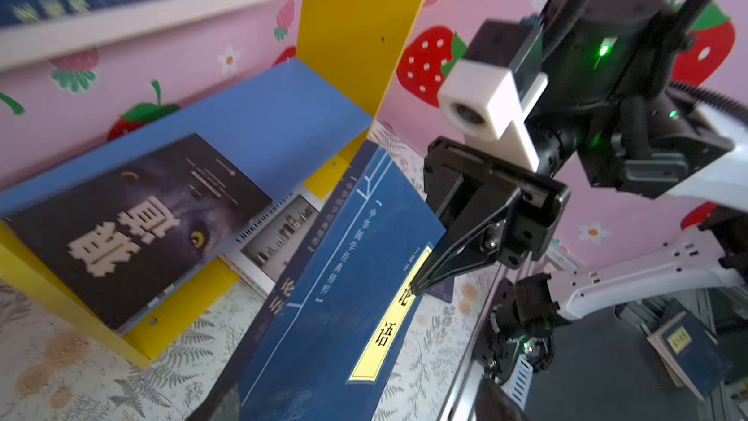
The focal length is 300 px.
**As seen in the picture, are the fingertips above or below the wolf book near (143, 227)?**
below

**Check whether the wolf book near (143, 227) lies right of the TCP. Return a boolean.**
false

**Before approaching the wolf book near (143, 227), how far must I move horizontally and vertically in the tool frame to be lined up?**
left: 24.1 cm / down: 6.8 cm

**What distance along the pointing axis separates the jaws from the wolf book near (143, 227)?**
24.2 cm

